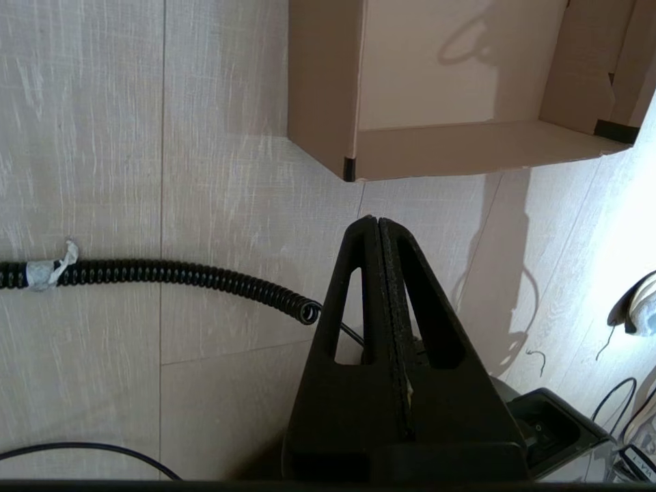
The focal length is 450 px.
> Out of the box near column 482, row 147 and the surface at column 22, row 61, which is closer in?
The surface at column 22, row 61.
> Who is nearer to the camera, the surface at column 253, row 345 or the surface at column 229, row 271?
The surface at column 229, row 271.
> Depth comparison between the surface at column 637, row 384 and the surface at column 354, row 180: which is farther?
The surface at column 637, row 384.
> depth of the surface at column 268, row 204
16.5 inches.
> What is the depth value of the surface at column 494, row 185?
21.2 inches.
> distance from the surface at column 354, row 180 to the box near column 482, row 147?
6.6 inches.
